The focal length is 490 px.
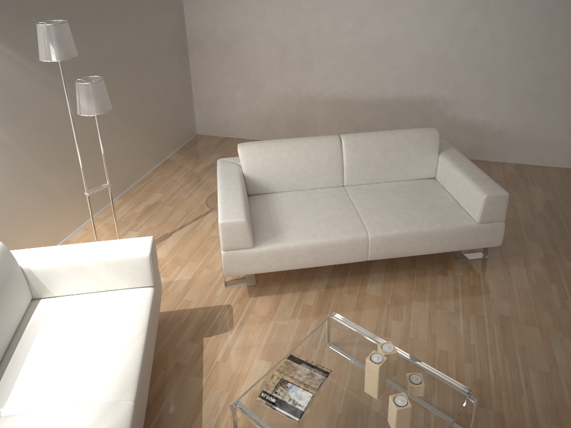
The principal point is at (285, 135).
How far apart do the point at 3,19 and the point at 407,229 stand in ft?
9.13

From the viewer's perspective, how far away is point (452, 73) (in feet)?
14.8

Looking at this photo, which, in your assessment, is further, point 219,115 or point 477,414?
point 219,115

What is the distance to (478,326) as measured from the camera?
274 centimetres

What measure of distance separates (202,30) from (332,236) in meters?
2.99

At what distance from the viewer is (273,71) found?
5037 millimetres

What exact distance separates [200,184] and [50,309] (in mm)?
2116

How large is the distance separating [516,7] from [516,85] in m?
0.69

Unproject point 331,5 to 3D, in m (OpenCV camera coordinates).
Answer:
(0.44, -1.23, 4.62)

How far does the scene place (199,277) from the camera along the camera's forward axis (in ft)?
10.5

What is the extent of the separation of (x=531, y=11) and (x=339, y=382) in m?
3.47

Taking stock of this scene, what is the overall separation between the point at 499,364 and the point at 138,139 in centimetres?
334

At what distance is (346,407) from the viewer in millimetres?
2010

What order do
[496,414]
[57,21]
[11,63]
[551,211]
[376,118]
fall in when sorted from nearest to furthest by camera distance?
[496,414] → [57,21] → [11,63] → [551,211] → [376,118]

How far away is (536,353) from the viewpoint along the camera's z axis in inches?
101

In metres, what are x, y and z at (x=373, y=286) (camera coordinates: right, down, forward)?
(0.55, 0.95, 3.08)

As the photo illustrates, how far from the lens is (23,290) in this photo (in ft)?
7.82

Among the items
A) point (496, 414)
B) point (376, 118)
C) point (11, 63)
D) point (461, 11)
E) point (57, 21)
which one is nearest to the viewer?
point (496, 414)

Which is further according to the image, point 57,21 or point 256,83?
point 256,83

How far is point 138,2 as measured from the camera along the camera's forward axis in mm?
4291

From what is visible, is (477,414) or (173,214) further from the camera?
(173,214)

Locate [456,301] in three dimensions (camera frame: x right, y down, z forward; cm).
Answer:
(102, 100, 293)

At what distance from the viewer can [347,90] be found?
4.88 m
